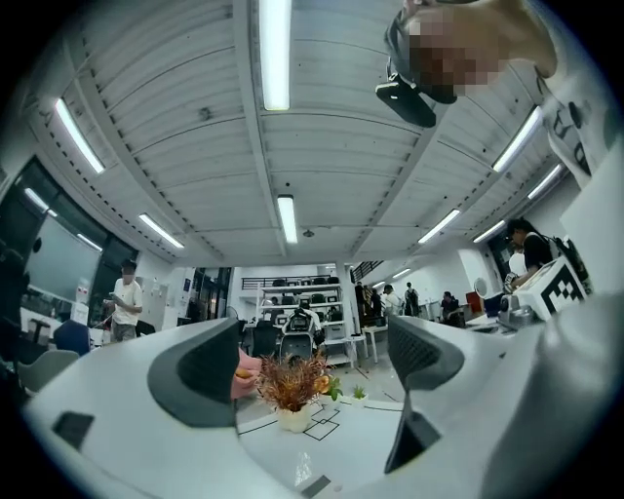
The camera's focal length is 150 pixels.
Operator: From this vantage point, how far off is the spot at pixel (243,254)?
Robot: 382 cm
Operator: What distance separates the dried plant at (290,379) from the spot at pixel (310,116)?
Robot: 191 cm
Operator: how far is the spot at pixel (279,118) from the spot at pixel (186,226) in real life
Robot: 268 cm
